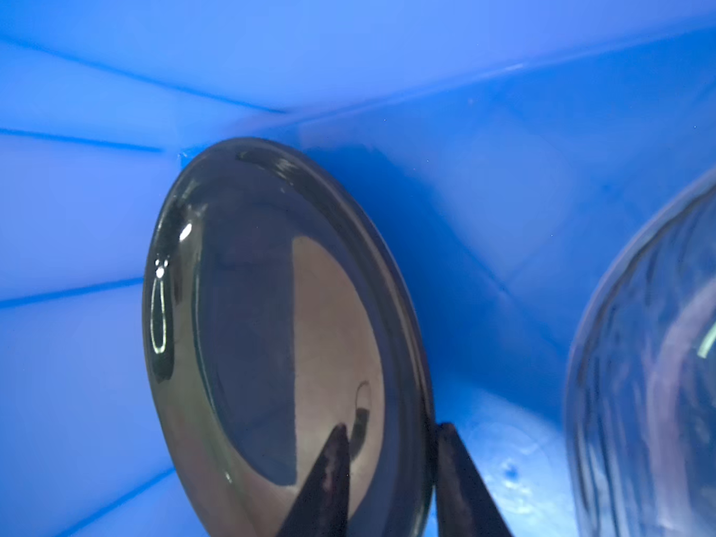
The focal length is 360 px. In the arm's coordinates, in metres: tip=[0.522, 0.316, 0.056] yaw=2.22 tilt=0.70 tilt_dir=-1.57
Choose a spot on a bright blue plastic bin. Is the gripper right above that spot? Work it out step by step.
Bright blue plastic bin: at (568, 100)
Where the gripper would land: (391, 439)
Offset right in the image: about 0.038 m
Offset up in the image: about 0.083 m
Image right, in the arm's axes = (cos(yaw), sin(yaw)) = (cos(2.22), sin(2.22)) = (-0.605, 0.797)
Image up, in the arm's axes = (-sin(yaw), cos(yaw)) = (-0.797, -0.605)
Move = offset right * image right + offset up * image up = 0.038 * (-0.605, 0.797) + 0.083 * (-0.797, -0.605) = (-0.089, -0.020) m
Target = tip + move = (0.522, 0.316) + (-0.089, -0.020) = (0.433, 0.296) m
Length of the move = sqrt((-0.089)^2 + (-0.020)^2) = 0.091 m
Lined up (within 0.02 m)? 0.091 >= 0.02, so no
